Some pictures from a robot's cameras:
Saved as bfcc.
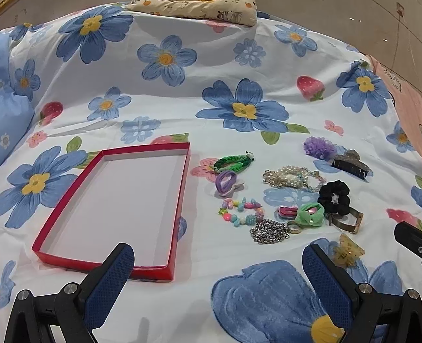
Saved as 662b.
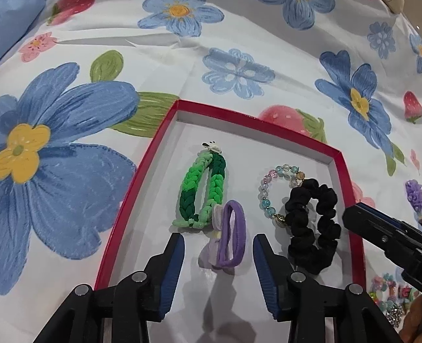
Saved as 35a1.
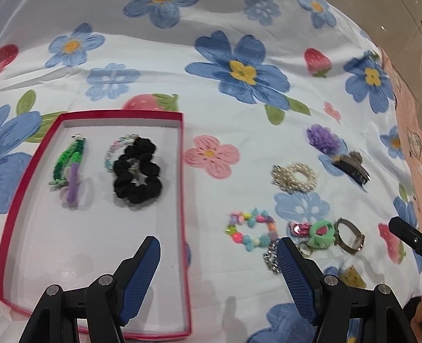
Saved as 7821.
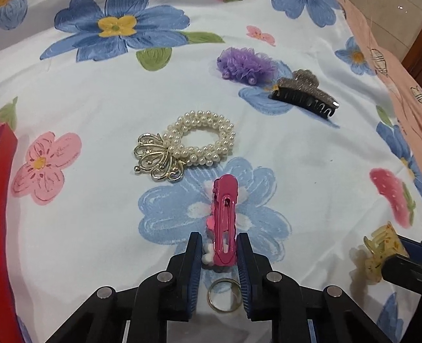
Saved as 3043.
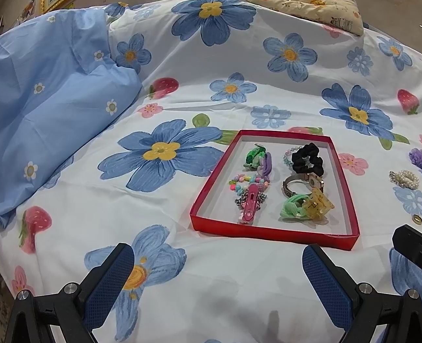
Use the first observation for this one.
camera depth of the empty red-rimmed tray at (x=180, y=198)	27.7 cm.
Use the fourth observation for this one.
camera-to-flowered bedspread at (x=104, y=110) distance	17.3 cm.
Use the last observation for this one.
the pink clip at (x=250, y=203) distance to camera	26.7 cm.
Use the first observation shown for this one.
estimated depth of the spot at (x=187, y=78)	57.1 cm.
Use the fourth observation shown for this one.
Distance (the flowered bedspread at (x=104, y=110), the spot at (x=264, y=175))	16.3 cm.
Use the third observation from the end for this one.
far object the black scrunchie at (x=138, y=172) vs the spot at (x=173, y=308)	The black scrunchie at (x=138, y=172).
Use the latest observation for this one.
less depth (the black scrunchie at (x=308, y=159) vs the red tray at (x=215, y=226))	The red tray.
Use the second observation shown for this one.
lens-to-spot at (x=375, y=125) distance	35.3 cm.
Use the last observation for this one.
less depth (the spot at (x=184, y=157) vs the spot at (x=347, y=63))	The spot at (x=184, y=157).
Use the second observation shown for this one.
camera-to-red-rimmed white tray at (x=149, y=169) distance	16.6 cm.
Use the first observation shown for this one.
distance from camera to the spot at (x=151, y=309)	14.0 cm.
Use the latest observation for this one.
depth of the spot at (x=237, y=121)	52.5 cm.
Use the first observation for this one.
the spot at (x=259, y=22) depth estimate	56.1 cm.
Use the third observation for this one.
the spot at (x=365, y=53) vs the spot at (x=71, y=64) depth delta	18.1 cm.
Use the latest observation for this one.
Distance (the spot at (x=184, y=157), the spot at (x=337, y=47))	61.9 cm.
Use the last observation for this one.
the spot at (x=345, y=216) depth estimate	22.7 cm.
